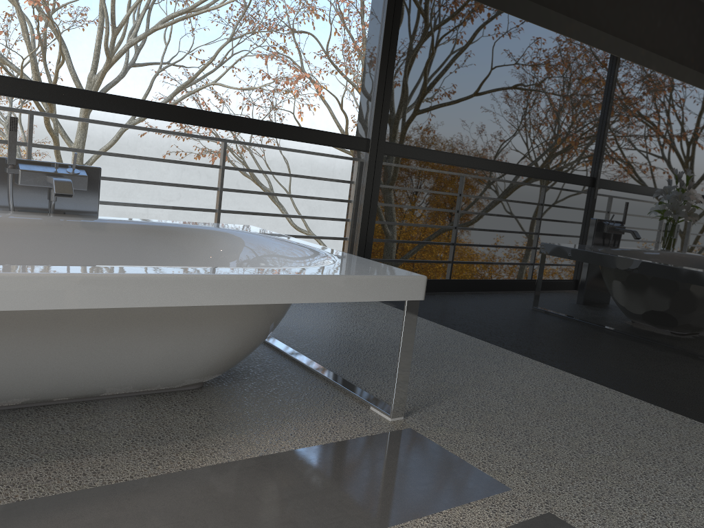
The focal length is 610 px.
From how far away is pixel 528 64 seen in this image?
3167mm

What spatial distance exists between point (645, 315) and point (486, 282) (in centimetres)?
91

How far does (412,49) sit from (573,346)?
2134 mm

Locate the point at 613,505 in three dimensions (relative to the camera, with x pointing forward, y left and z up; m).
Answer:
(1.67, -0.71, -0.68)

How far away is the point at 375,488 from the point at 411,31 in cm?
312

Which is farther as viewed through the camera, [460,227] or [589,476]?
[460,227]

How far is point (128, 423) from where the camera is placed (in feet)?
5.96

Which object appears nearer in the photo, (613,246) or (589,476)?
(589,476)

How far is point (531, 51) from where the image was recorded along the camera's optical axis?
3151 mm

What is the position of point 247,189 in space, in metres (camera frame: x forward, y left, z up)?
(5.44, 0.94, 0.61)

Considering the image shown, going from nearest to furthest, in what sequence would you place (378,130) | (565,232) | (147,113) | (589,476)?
(589,476) → (565,232) → (147,113) → (378,130)

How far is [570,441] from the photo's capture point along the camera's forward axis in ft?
6.83

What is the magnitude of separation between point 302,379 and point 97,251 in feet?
3.24

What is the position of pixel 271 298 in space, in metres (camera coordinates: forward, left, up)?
(1.71, 0.23, -0.11)

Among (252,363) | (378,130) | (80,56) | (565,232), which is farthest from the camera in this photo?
(80,56)

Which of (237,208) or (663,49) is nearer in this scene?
(663,49)

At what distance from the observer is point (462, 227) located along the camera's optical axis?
352 cm

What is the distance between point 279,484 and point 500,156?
230cm

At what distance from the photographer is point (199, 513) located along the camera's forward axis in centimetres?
139

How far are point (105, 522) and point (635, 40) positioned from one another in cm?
273

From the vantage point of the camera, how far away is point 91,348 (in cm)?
171

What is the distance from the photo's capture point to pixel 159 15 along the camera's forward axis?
16.3 ft

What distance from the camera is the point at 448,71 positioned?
364cm
